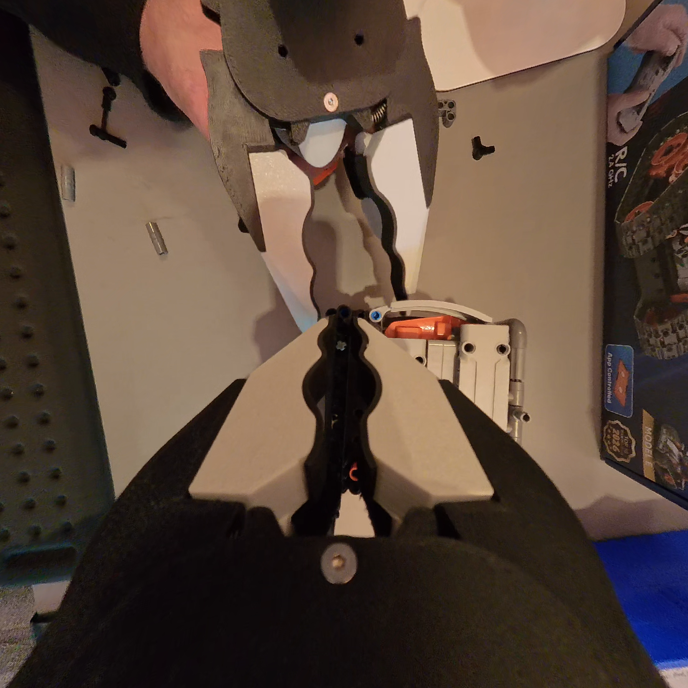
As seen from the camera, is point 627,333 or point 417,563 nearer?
point 417,563

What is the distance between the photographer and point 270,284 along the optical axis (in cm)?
24.7

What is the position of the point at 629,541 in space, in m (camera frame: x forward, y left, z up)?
(0.253, -0.235, -0.163)

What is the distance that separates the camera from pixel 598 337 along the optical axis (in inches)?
9.92

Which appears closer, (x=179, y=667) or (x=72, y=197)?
(x=179, y=667)

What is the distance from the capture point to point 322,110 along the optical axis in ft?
0.422

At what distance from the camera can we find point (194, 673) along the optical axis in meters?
0.038

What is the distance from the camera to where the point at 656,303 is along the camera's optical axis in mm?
203

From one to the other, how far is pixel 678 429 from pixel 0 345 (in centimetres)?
46.3

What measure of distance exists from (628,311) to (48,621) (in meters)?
0.521

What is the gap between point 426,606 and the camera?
0.044m

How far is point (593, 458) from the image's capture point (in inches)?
10.12

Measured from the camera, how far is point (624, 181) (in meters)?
0.226

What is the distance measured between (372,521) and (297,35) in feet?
0.973

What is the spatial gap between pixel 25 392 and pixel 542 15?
0.475 meters

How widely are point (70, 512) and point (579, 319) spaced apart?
1.401ft

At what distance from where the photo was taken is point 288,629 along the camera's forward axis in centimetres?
4.2

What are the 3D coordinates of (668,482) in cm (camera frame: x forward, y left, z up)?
(19.9, -21.0, -9.0)

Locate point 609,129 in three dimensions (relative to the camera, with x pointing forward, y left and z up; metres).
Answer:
(0.239, -0.202, 0.163)

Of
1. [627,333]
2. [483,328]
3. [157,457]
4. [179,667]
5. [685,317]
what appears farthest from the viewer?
[627,333]

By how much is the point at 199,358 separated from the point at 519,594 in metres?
0.250

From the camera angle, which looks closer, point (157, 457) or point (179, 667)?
point (179, 667)

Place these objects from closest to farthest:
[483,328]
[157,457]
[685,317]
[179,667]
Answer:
[179,667]
[157,457]
[483,328]
[685,317]
